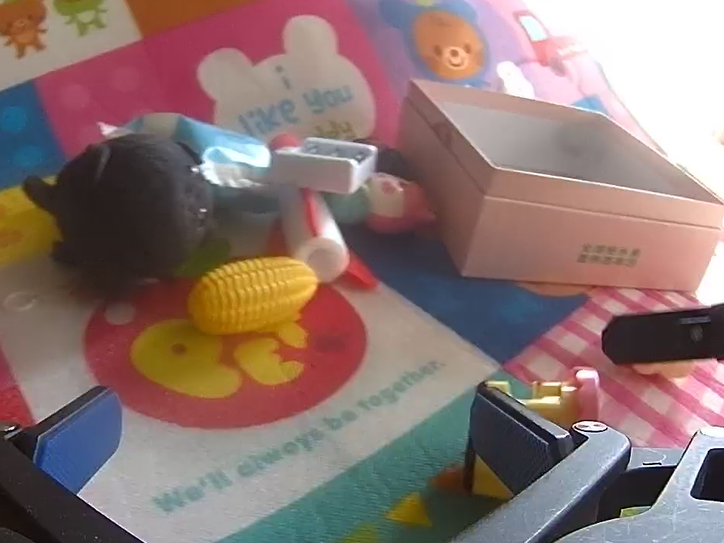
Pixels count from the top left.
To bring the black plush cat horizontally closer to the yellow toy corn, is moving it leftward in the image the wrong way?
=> yes
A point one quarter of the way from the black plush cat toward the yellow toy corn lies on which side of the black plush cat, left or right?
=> right
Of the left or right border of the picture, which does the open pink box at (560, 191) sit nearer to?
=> right
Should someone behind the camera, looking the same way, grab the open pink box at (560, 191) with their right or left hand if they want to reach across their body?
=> left
